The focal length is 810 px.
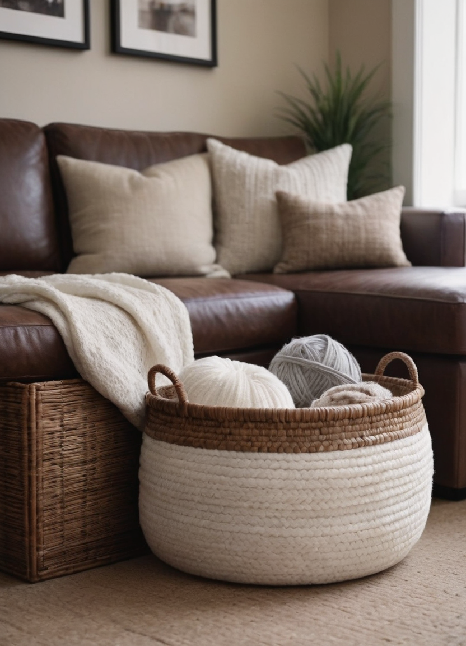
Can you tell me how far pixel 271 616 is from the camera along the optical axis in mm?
1348

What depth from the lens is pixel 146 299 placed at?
5.98 feet

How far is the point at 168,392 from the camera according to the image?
170 cm

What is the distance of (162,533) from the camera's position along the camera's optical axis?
1.51 metres

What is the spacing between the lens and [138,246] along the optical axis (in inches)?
95.4

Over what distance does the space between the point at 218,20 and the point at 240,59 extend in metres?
0.18

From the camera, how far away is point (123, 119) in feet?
9.96

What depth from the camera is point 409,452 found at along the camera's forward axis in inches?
59.5

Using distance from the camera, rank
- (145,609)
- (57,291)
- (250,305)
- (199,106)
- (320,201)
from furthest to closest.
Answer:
(199,106) → (320,201) → (250,305) → (57,291) → (145,609)

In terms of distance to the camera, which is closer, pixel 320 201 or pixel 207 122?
pixel 320 201

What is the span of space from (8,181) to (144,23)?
102 centimetres

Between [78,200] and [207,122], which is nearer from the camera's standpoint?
[78,200]

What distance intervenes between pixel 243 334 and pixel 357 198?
5.05 feet

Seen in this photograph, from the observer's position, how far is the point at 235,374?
155 cm

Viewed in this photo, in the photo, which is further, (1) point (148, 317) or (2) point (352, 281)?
(2) point (352, 281)

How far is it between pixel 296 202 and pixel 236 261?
0.27 metres

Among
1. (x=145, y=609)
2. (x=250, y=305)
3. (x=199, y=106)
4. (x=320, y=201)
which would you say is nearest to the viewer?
(x=145, y=609)

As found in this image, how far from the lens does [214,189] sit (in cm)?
278

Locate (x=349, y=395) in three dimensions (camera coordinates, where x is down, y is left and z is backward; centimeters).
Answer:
(14, -22, -156)

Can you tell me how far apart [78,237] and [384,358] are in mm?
1112

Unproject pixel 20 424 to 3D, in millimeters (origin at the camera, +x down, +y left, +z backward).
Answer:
(186, 391, -1497)

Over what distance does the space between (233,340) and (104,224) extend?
608 mm

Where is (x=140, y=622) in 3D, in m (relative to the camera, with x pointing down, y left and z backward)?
(0.49, 0.15, -1.33)
